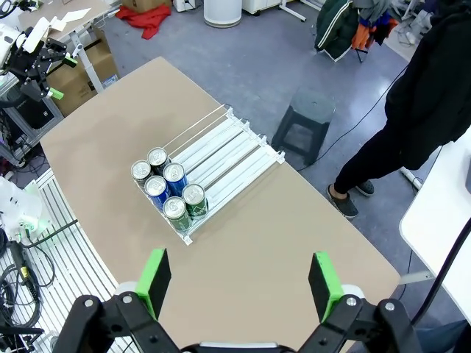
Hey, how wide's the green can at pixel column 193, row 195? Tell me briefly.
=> About 4.6 cm across.
